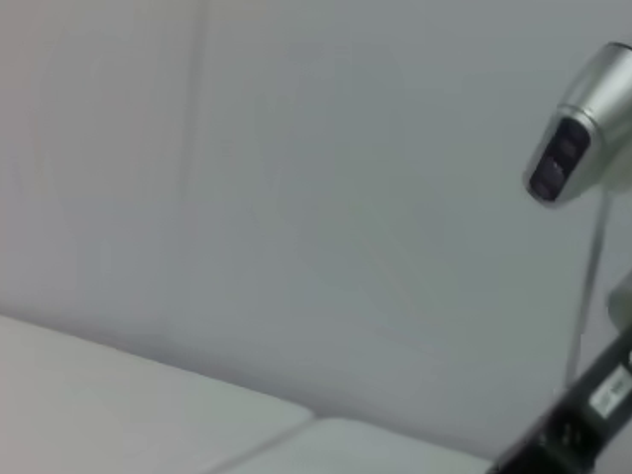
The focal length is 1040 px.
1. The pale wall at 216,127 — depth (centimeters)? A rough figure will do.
97 cm
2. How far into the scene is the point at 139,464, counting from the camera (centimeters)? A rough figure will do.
73 cm
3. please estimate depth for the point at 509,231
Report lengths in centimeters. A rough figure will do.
87 cm
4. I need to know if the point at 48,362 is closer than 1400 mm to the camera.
yes
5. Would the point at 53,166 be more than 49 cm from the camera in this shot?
yes
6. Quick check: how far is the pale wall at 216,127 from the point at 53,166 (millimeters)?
182 mm
